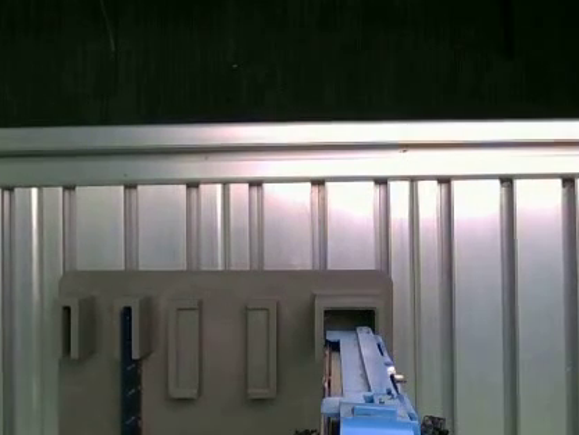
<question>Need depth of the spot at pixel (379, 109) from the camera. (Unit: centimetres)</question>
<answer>114.7 cm</answer>
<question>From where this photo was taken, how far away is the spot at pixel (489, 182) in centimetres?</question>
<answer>33.9 cm</answer>
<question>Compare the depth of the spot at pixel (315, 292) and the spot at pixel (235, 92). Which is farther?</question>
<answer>the spot at pixel (235, 92)</answer>
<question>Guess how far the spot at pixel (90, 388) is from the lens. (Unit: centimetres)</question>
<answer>34.5 cm</answer>
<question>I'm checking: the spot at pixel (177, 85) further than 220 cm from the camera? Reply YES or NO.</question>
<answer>NO</answer>
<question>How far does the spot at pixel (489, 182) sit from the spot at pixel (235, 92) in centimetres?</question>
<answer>90.0 cm</answer>
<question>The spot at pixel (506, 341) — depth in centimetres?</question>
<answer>33.6 cm</answer>
